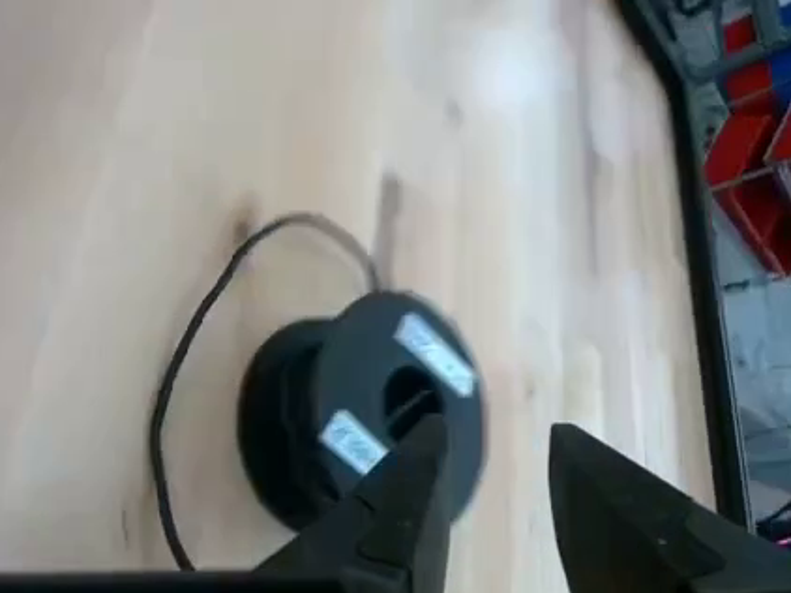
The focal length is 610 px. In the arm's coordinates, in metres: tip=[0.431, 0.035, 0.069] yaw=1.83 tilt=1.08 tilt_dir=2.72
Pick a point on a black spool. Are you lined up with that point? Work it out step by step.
Black spool: at (360, 372)
Where the gripper would land if it went straight down: (304, 479)
Error right in the image ≈ 0.002 m
Error up in the image ≈ 0.024 m
Image right, in the arm's axes = (cos(yaw), sin(yaw)) = (cos(1.83), sin(1.83)) = (-0.256, 0.967)
Image up, in the arm's axes = (-sin(yaw), cos(yaw)) = (-0.967, -0.256)
Move = error right * image right + error up * image up = 0.002 * (-0.256, 0.967) + 0.024 * (-0.967, -0.256) = (-0.024, -0.004) m
Goal = tip + move = (0.431, 0.035) + (-0.024, -0.004) = (0.407, 0.031) m
Distance to move = sqrt((-0.024)^2 + (-0.004)^2) = 0.024 m
Lined up (within 0.02 m)? 0.024 >= 0.02, so no
